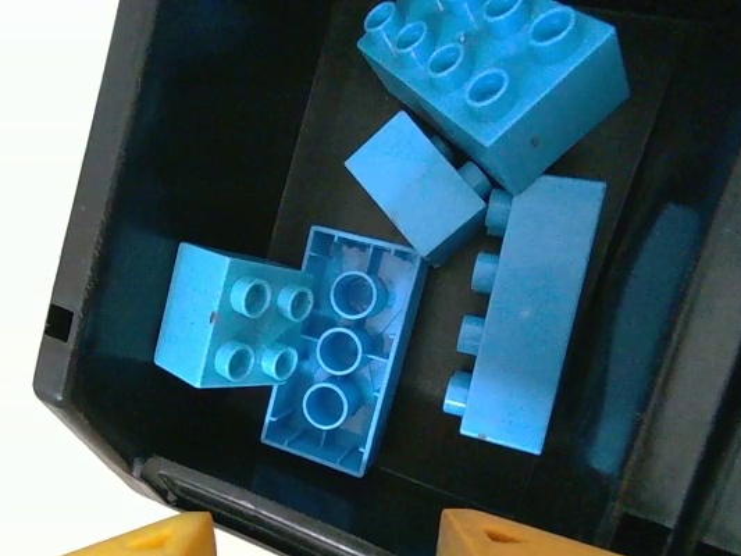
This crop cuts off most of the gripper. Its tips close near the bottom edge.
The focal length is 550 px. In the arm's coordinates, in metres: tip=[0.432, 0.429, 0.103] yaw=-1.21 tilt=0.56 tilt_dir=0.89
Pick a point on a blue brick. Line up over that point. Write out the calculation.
Blue brick: at (503, 402)
Going straight down, the gripper lands at: (400, 452)
Error right in the image: about 0.030 m
Error up in the image: about 0.019 m
Image right, in the arm's axes = (cos(yaw), sin(yaw)) = (cos(-1.21), sin(-1.21)) = (0.353, -0.936)
Image up, in the arm's axes = (-sin(yaw), cos(yaw)) = (0.936, 0.353)
Move = error right * image right + error up * image up = 0.030 * (0.353, -0.936) + 0.019 * (0.936, 0.353) = (0.028, -0.021) m
New position = tip + move = (0.432, 0.429) + (0.028, -0.021) = (0.460, 0.408) m
Distance to move = sqrt(0.028^2 + (-0.021)^2) = 0.035 m
Lined up before moving (within 0.02 m)? 0.035 >= 0.02, so no
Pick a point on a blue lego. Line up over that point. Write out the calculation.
Blue lego: at (327, 416)
Going straight down, the gripper lands at: (400, 452)
Error right in the image: about -0.018 m
Error up in the image: about 0.013 m
Image right, in the arm's axes = (cos(yaw), sin(yaw)) = (cos(-1.21), sin(-1.21)) = (0.353, -0.936)
Image up, in the arm's axes = (-sin(yaw), cos(yaw)) = (0.936, 0.353)
Move = error right * image right + error up * image up = -0.018 * (0.353, -0.936) + 0.013 * (0.936, 0.353) = (0.006, 0.021) m
New position = tip + move = (0.432, 0.429) + (0.006, 0.021) = (0.438, 0.450) m
Distance to move = sqrt(0.006^2 + 0.021^2) = 0.022 m
Lined up before moving (within 0.02 m)? 0.022 >= 0.02, so no
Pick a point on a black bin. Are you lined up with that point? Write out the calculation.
Black bin: at (237, 103)
Going straight down, the gripper lands at: (400, 452)
Error right in the image: about -0.034 m
Error up in the image: about 0.095 m
Image right, in the arm's axes = (cos(yaw), sin(yaw)) = (cos(-1.21), sin(-1.21)) = (0.353, -0.936)
Image up, in the arm's axes = (-sin(yaw), cos(yaw)) = (0.936, 0.353)
Move = error right * image right + error up * image up = -0.034 * (0.353, -0.936) + 0.095 * (0.936, 0.353) = (0.077, 0.065) m
New position = tip + move = (0.432, 0.429) + (0.077, 0.065) = (0.509, 0.494) m
Distance to move = sqrt(0.077^2 + 0.065^2) = 0.101 m
Lined up (within 0.02 m)? 0.101 >= 0.02, so no
